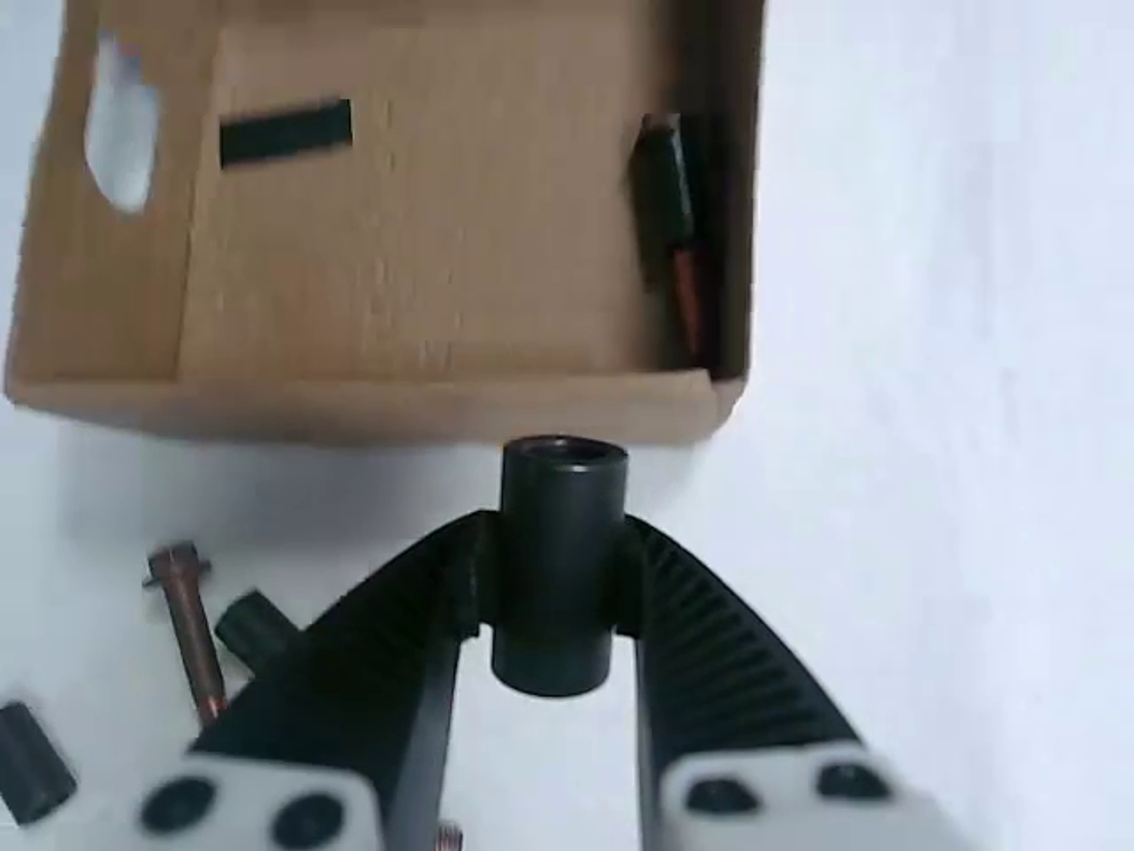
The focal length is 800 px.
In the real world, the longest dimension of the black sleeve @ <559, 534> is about 0.043 meters.
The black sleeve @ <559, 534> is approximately 0.021 meters in width.
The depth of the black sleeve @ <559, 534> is 0.126 meters.
